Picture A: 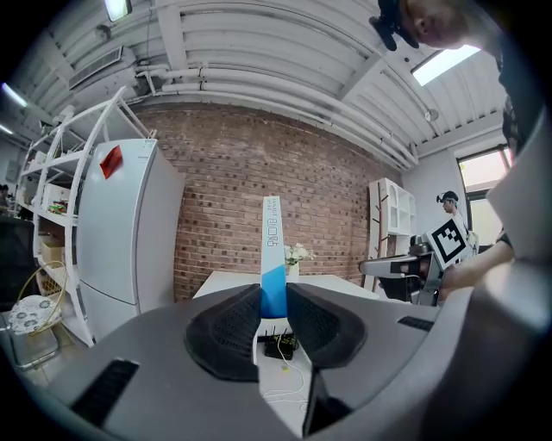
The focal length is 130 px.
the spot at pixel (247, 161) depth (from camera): 121.3 centimetres
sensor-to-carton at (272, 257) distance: 12.1 centimetres
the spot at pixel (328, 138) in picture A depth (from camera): 154.4 centimetres
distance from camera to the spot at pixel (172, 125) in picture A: 103.4 centimetres
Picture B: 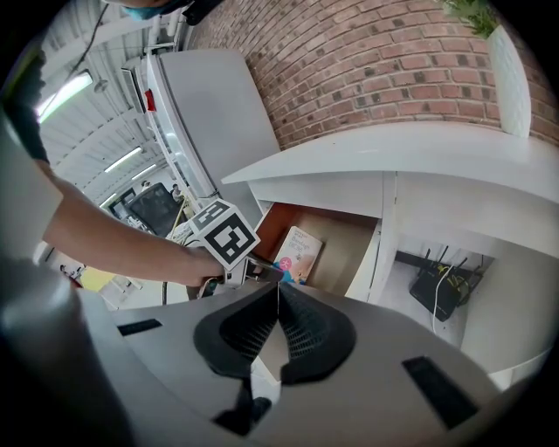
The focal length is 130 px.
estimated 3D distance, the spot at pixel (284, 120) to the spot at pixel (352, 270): 80.6 centimetres
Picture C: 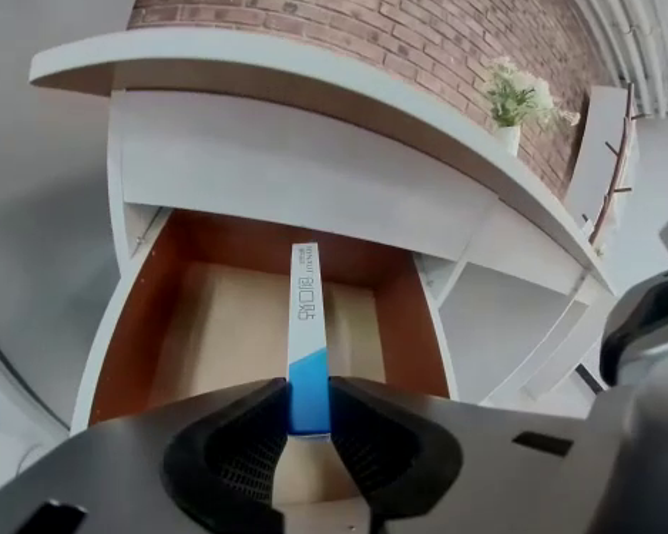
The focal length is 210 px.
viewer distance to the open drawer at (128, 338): 12.2 centimetres
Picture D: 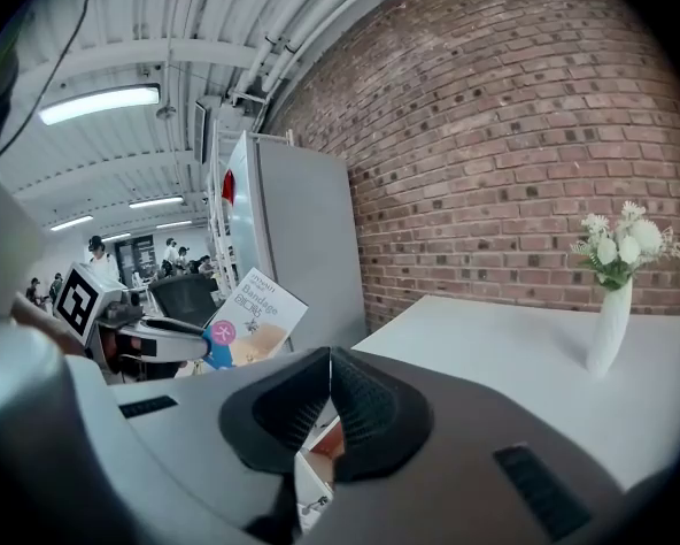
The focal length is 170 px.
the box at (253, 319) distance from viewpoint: 18.7 centimetres
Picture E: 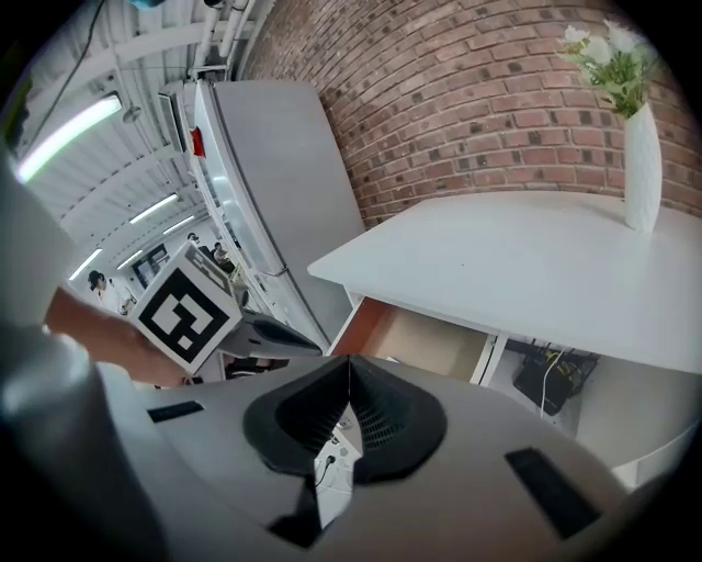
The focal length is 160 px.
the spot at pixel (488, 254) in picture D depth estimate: 54.7 centimetres
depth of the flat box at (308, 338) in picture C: 11.7 centimetres
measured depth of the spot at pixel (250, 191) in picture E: 49.1 centimetres
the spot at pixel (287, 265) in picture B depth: 28.8 centimetres
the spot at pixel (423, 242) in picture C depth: 18.9 centimetres
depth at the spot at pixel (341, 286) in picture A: 97.7 centimetres
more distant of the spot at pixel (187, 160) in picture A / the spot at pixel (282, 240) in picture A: The spot at pixel (187, 160) in picture A
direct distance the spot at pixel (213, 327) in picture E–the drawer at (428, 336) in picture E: 37.7 centimetres
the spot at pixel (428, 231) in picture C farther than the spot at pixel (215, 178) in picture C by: 6.2 centimetres
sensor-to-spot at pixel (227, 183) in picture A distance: 114.2 centimetres
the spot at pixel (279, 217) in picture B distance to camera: 40.3 centimetres
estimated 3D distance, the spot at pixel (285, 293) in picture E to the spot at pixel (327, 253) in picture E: 26.4 centimetres
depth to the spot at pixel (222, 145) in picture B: 57.5 centimetres
